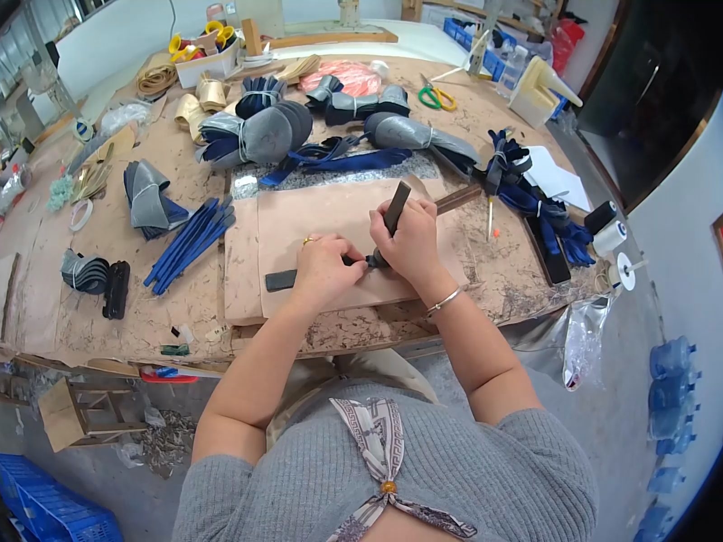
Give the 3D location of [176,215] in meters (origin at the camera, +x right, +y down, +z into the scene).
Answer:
(-0.323, -0.099, 0.405)

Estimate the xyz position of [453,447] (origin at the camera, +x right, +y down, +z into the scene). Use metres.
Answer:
(0.088, 0.161, 0.209)

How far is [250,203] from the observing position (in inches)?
17.26

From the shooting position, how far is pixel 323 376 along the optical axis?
1.840 feet

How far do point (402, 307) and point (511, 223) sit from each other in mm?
294

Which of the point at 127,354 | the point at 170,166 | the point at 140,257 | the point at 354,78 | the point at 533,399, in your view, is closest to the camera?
the point at 533,399

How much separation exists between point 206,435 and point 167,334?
20.0 cm

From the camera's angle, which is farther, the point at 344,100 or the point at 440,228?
the point at 344,100

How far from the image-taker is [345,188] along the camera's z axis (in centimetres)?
46.6

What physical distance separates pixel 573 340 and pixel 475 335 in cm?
39.9

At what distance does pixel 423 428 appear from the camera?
24.0cm

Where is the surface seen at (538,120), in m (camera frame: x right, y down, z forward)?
(0.528, -0.429, 0.601)

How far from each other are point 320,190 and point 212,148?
0.23m

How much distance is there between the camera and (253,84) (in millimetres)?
488

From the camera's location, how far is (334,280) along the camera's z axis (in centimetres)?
34.2

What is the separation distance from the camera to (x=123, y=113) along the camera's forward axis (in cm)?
46.7

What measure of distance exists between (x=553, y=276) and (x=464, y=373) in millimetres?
300

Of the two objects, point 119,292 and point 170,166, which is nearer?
point 119,292

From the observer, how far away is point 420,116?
59.1 centimetres

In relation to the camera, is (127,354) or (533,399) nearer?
(533,399)

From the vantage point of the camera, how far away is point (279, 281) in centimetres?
39.0

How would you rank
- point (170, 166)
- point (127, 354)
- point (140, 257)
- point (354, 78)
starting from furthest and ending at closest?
point (354, 78) → point (170, 166) → point (140, 257) → point (127, 354)

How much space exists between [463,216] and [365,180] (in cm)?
19.3
